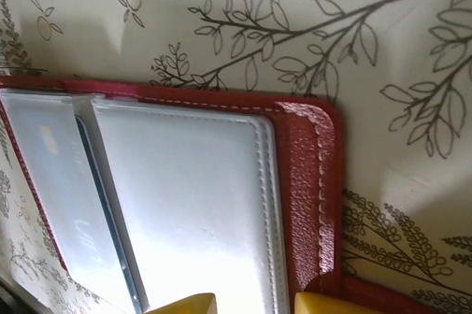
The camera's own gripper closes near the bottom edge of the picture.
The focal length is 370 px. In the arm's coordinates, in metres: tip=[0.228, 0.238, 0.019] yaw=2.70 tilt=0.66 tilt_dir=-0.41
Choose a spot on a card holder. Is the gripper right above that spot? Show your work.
Card holder: pixel (311, 162)
Where the gripper would land: (265, 302)
Gap right in the image ≈ 0.008 m
Gap up in the image ≈ 0.041 m
Image right, in the arm's axes = (cos(yaw), sin(yaw)) = (cos(2.70), sin(2.70)) = (-0.904, 0.427)
Image up, in the arm's axes = (-sin(yaw), cos(yaw)) = (-0.427, -0.904)
Move = gap right × image right + gap up × image up = 0.008 × (-0.904, 0.427) + 0.041 × (-0.427, -0.904) = (-0.025, -0.034) m
New position = tip + move = (0.228, 0.238) + (-0.025, -0.034) = (0.203, 0.204) m
Distance to move = √((-0.025)² + (-0.034)²) = 0.042 m
Lined up (within 0.02 m)? 0.042 ≥ 0.02, so no
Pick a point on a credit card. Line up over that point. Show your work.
Credit card: pixel (60, 179)
Where the gripper would land: (265, 302)
Gap right in the image ≈ -0.097 m
Gap up in the image ≈ 0.008 m
Image right, in the arm's axes = (cos(yaw), sin(yaw)) = (cos(2.70), sin(2.70)) = (-0.904, 0.427)
Image up, in the arm's axes = (-sin(yaw), cos(yaw)) = (-0.427, -0.904)
Move = gap right × image right + gap up × image up = -0.097 × (-0.904, 0.427) + 0.008 × (-0.427, -0.904) = (0.084, -0.049) m
New position = tip + move = (0.228, 0.238) + (0.084, -0.049) = (0.312, 0.189) m
Distance to move = √(0.084² + (-0.049)²) = 0.097 m
Lined up before the move (within 0.02 m)? 0.097 ≥ 0.02, so no
